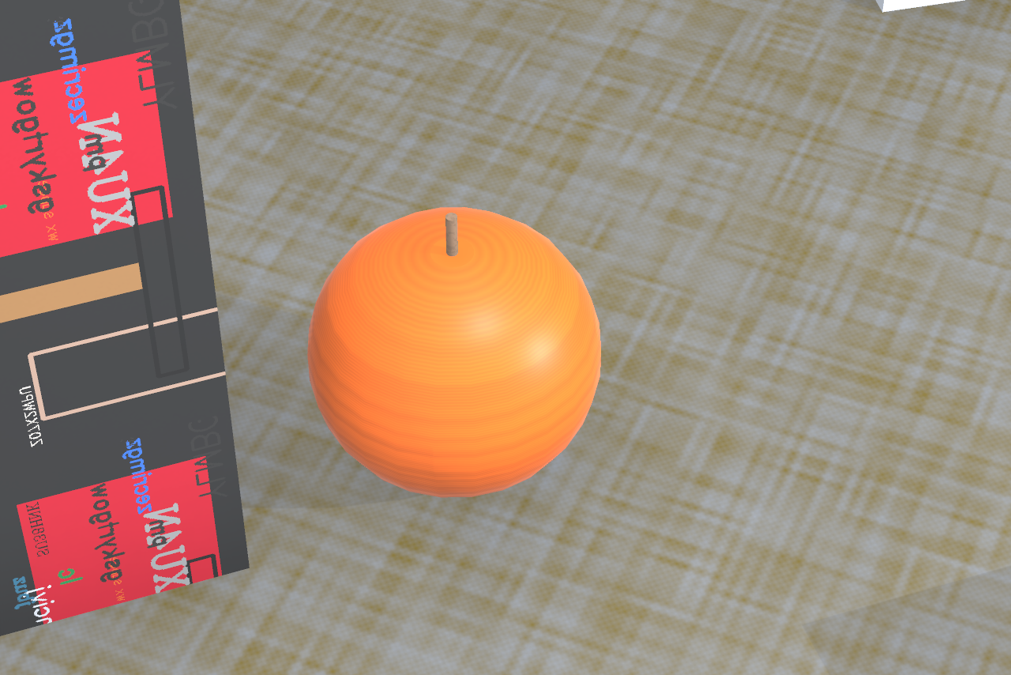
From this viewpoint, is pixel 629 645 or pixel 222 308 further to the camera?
pixel 222 308

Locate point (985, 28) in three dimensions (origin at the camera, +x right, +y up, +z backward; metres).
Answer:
(0.133, 0.086, -0.644)

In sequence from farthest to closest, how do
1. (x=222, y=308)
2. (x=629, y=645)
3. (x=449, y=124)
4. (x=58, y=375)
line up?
(x=449, y=124) > (x=222, y=308) > (x=629, y=645) > (x=58, y=375)

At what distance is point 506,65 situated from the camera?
2.074 feet

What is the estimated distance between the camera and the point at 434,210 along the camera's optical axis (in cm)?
50.8

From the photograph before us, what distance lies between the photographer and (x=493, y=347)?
481 mm

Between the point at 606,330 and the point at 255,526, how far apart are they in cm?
10.1

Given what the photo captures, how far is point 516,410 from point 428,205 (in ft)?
0.39

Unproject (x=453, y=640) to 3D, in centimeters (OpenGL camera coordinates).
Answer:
(-1.1, -6.4, -49.3)

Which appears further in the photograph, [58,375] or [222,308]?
[222,308]

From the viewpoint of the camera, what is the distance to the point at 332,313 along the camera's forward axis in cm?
49.4

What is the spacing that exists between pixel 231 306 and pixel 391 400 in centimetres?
9.4

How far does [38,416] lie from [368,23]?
22.5cm

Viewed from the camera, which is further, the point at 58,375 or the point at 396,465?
the point at 396,465

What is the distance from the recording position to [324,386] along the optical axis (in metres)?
0.50

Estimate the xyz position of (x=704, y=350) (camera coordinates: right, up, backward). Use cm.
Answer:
(4.8, -0.3, -55.4)

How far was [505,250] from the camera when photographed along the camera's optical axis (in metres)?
0.49

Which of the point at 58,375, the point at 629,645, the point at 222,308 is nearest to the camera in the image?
the point at 58,375

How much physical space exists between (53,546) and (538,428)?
104 millimetres

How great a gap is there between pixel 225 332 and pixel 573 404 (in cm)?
10.5

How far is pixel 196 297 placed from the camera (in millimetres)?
446

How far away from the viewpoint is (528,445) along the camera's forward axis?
1.616 ft

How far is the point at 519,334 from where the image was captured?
484 mm
